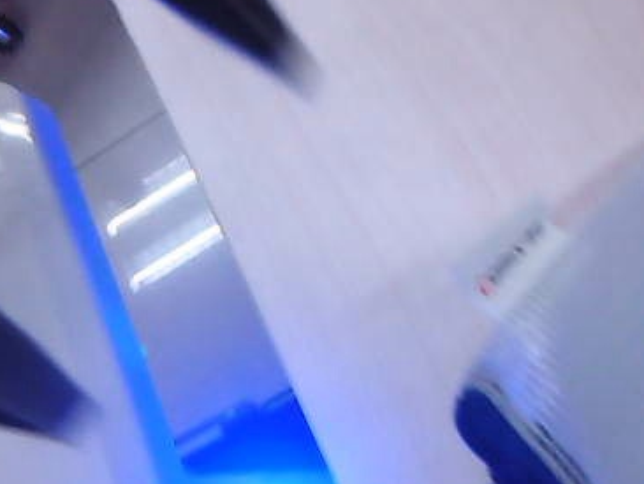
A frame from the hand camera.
Operator: Where along the depth axis is pixel (347, 247), counting from the camera (centimeters)? Round it. Just the number.
Robot: 33
Operator: What's the depth of pixel (563, 64) in this frame (centimeters)? Round it. Just the number.
Robot: 30
Operator: please estimate depth for pixel (611, 449)
Measure in centimeters. Round it. Just the number.
Robot: 27
Operator: Compare pixel (602, 460) with pixel (321, 419): which one is closer to the camera?
Robot: pixel (602, 460)
Operator: Please identify which of pixel (125, 115) and pixel (542, 132) is nearest the camera.
Robot: pixel (542, 132)
